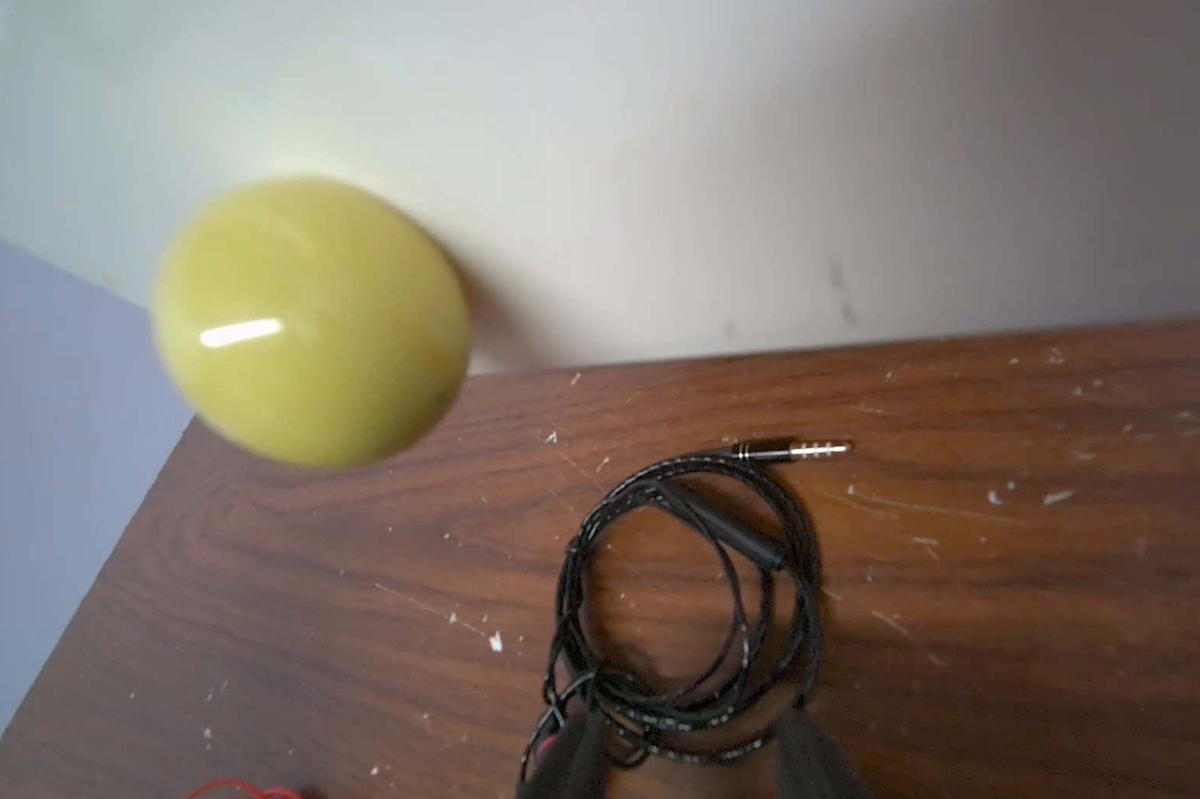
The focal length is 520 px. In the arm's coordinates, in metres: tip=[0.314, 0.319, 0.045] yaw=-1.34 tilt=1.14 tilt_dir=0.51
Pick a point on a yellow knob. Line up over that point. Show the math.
Yellow knob: at (308, 303)
Spot straight below the gripper: (672, 746)
Error right in the picture ≈ 0.006 m, ignoring height (the point only appears left of the landing spot because of the viewpoint)
Error up in the picture ≈ 0.028 m
Picture right, in the arm's axes = (cos(yaw), sin(yaw)) = (cos(-1.34), sin(-1.34)) = (0.229, -0.973)
Picture up, in the arm's axes = (-sin(yaw), cos(yaw)) = (0.973, 0.229)
Move = error right × picture right + error up × picture up = 0.006 × (0.229, -0.973) + 0.028 × (0.973, 0.229) = (0.029, 0.001) m
New position = tip + move = (0.314, 0.319) + (0.029, 0.001) = (0.343, 0.320) m
Length of the move = √(0.029² + 0.001²) = 0.029 m
Lined up to begin with (within 0.02 m)? 0.029 ≥ 0.02, so no
